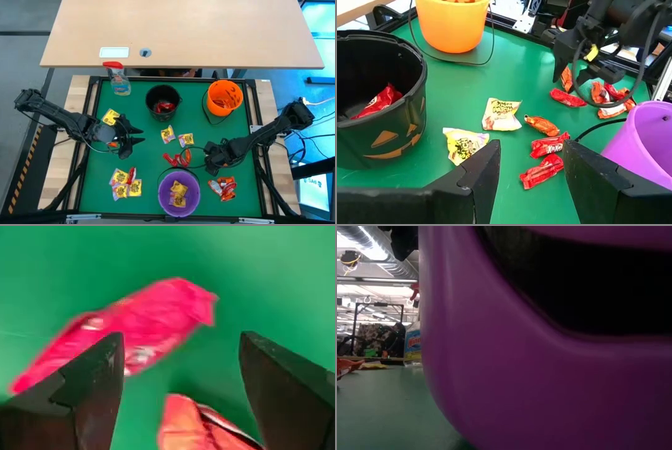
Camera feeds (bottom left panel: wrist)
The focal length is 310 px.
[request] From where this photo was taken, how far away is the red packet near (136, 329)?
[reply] about 12.2 centimeters
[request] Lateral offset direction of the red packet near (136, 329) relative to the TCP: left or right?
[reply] left
